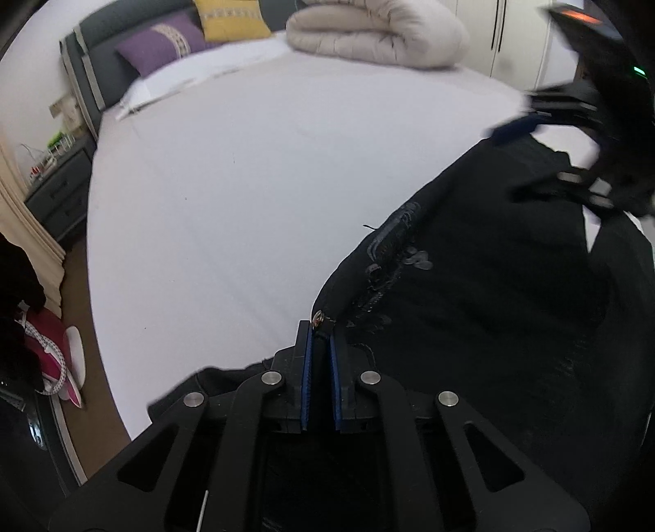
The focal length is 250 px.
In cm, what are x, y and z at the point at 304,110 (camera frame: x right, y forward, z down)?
(-3.4, 33.3, -24.0)

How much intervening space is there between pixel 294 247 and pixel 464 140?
0.293 meters

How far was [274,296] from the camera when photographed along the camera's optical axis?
0.486ft

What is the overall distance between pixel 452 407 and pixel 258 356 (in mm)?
99

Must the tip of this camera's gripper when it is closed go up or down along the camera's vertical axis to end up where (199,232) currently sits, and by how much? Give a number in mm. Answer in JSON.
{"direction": "up", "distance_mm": 63}

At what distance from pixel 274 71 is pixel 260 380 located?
818 millimetres

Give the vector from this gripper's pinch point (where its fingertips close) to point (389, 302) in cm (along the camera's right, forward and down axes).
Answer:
(3.8, 1.9, -1.4)

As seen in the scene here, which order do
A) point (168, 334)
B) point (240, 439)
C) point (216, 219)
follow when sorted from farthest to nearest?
point (216, 219)
point (168, 334)
point (240, 439)

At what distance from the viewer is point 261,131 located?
289 mm

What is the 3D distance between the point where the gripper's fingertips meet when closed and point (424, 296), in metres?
0.070

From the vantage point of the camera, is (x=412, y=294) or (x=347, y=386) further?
(x=412, y=294)

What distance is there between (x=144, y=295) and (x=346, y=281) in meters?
0.147

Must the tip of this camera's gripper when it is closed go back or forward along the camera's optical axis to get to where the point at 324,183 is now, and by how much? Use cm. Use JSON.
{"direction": "forward", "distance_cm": 8.3}

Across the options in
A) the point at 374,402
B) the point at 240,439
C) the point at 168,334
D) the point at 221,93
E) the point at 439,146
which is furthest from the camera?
the point at 221,93

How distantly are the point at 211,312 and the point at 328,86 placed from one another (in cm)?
49.9

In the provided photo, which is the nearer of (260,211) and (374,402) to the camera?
(374,402)

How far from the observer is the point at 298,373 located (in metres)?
0.083

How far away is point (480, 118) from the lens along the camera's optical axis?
0.363 meters

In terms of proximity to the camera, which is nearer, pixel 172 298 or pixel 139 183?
pixel 172 298

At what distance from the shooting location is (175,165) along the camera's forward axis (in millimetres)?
256

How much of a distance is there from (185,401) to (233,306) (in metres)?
0.087

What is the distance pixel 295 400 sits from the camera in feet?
0.230

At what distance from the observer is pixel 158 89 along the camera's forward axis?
586 mm

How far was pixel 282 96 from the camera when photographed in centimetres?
39.3

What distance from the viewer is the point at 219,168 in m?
0.237

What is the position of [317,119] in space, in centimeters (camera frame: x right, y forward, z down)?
(-1.3, 30.7, -20.4)

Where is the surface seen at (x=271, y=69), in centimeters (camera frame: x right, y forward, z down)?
(-17.6, 60.6, -62.7)
